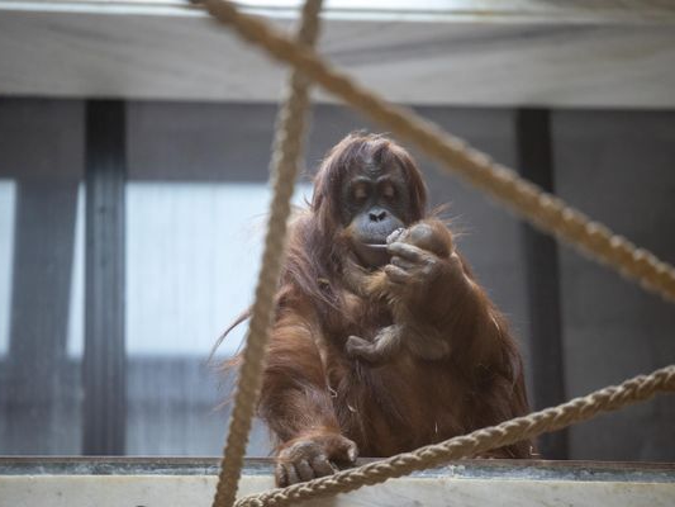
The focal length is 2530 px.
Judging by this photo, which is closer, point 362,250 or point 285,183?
point 285,183

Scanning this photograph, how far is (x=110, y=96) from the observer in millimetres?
11285

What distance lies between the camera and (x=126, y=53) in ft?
34.0

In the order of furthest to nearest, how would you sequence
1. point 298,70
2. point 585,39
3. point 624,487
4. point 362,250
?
point 585,39, point 362,250, point 624,487, point 298,70

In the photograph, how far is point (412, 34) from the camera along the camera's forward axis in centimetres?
1016

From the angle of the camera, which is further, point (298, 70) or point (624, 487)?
point (624, 487)

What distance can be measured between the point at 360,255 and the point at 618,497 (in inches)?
71.8

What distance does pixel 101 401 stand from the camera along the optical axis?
10.8 meters

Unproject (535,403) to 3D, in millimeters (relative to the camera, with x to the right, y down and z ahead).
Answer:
(869, 660, 11146)

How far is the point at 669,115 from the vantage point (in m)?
12.1

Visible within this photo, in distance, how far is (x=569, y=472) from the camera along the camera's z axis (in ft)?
18.1

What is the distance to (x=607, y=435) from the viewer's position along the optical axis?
1137 centimetres

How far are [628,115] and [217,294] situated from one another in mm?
2228

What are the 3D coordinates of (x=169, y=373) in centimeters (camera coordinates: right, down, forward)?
(-74, 52, 1107)

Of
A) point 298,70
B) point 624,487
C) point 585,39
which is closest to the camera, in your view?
point 298,70

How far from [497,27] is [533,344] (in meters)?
1.78

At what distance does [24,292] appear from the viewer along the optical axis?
434 inches

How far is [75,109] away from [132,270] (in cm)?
80

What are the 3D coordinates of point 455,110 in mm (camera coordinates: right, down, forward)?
(549, -664, 11811)

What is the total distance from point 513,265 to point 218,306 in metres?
1.42

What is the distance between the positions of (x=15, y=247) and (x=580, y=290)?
102 inches

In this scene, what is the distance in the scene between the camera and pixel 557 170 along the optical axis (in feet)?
38.7

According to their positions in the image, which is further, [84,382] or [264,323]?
[84,382]
